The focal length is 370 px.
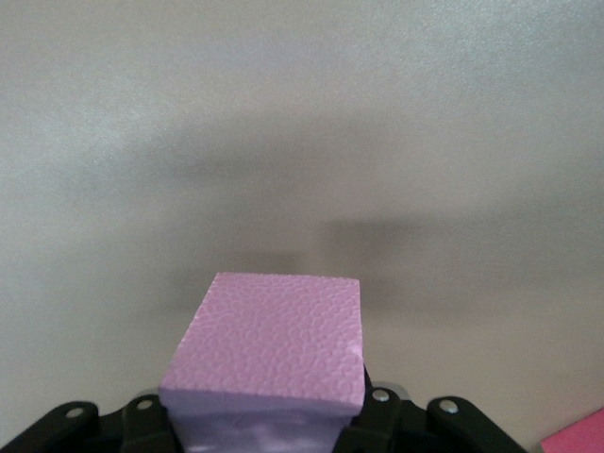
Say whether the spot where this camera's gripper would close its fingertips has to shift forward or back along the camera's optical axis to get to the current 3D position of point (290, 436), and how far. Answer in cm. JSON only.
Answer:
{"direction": "back", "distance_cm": 5.4}

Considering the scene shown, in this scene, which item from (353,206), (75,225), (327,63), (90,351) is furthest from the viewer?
(90,351)

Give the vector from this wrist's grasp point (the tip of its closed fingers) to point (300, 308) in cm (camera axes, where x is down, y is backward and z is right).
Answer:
(-3.0, 2.8, 0.9)

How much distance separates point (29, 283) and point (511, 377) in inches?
13.03

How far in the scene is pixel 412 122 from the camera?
0.612 feet

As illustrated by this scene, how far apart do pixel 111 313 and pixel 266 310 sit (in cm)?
17.2

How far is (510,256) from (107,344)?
0.903 ft

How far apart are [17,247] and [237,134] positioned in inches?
6.93

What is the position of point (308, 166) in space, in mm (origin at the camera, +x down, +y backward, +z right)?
(-34, -201, 2)

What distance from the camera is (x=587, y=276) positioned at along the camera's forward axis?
20.3 centimetres

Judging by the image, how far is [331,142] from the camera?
19.5cm

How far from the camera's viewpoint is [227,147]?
20.3 cm

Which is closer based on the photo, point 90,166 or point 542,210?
point 542,210

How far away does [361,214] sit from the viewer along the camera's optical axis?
0.678 ft

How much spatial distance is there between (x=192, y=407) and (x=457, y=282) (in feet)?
0.538

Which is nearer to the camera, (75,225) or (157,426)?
(157,426)

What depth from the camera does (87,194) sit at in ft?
0.735

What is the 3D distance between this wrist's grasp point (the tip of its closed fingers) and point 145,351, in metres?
0.145

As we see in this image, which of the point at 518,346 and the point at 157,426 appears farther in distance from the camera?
the point at 518,346

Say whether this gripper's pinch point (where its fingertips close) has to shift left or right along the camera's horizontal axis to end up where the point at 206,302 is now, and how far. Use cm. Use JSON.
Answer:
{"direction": "left", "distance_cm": 2.6}

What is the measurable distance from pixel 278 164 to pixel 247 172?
1.9 centimetres

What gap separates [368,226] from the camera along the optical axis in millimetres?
209

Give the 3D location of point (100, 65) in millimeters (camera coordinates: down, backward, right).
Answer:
(-88, -196, -111)

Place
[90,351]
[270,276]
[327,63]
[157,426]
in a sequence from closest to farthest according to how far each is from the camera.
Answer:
[157,426] → [270,276] → [327,63] → [90,351]

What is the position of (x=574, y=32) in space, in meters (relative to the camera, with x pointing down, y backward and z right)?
(-0.089, -0.165, 0.123)

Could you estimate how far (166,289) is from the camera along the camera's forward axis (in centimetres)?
24.1

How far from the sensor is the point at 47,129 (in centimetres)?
21.3
